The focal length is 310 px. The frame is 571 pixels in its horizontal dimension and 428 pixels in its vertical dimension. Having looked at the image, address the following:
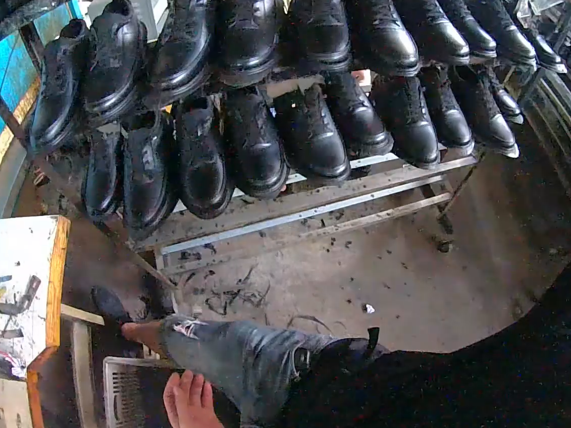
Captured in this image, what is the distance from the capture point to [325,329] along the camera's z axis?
117.7cm

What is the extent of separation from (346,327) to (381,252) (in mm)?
374

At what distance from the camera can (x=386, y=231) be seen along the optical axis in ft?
4.390

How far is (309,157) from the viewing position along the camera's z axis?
2.004 ft

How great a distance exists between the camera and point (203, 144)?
0.581m

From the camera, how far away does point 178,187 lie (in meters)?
0.570

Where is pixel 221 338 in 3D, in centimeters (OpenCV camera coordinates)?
(-14.2, 26.5, 61.4)

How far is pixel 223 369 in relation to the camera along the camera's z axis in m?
0.606

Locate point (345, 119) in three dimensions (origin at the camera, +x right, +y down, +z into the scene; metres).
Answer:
(0.123, -0.196, 0.612)

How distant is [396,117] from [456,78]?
0.255m

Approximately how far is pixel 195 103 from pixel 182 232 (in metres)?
0.560

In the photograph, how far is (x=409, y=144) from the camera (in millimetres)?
611

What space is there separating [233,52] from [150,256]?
867 mm

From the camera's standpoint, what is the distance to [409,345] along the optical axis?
111.9cm

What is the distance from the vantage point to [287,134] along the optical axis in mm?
608

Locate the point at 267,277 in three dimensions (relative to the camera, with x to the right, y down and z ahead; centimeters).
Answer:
(-8.0, 26.8, 129.7)
